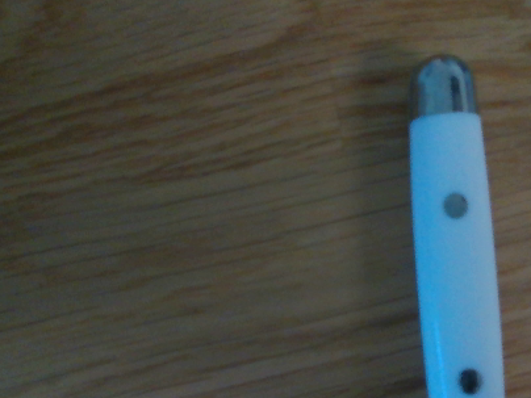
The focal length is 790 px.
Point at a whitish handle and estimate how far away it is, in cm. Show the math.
Position in the image: (452, 221)
Edges: (419, 301), (497, 295)
Span in pixels = √((497 - 419)² + (301 - 295)²) = 78 px
Physical span ≈ 1.4 cm
Depth = focal length · physical span / span in pixels = 790 · 1.4 / 78 = 14.2 cm
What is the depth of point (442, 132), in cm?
15.1
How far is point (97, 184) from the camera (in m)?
0.162
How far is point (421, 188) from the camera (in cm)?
15.2
